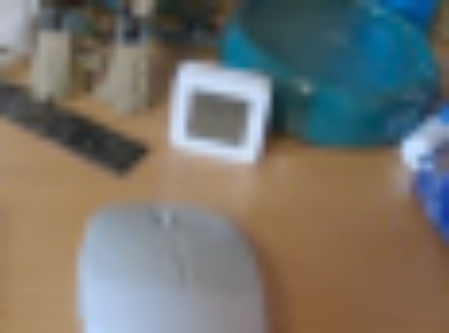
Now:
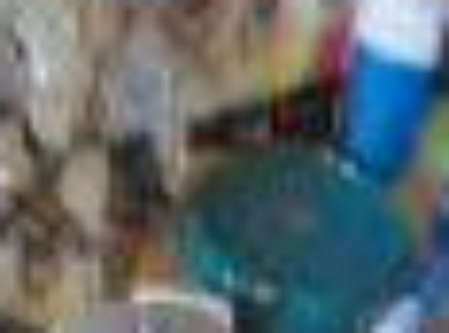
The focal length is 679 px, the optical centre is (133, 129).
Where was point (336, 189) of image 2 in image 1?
[369, 22]
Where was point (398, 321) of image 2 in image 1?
[427, 133]
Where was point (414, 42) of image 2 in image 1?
out of view
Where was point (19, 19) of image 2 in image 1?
out of view
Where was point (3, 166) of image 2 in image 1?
out of view
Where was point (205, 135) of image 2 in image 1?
out of view
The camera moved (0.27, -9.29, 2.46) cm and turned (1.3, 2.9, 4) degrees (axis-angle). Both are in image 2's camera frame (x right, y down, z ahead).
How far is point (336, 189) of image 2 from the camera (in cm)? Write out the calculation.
Same point in image 1: (369, 22)
Lens distortion: too large to triangulate
Estimated depth ≈ 35.5 cm
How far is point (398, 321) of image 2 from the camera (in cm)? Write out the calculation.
Same point in image 1: (427, 133)
Lens distortion: too large to triangulate
Estimated depth ≈ 30.0 cm
